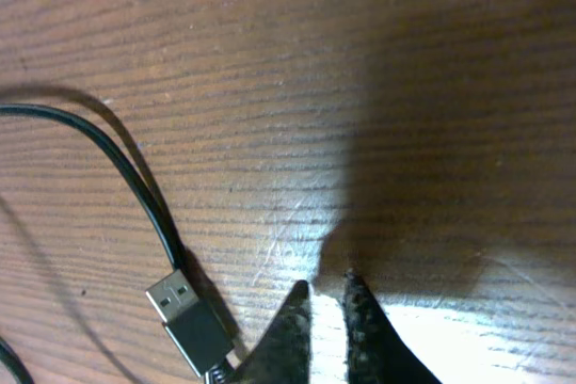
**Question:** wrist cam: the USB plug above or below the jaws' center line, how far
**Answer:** down by 0.016 metres

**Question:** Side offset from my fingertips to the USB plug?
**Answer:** left by 0.042 metres

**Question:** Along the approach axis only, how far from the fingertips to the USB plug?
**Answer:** about 0.012 metres

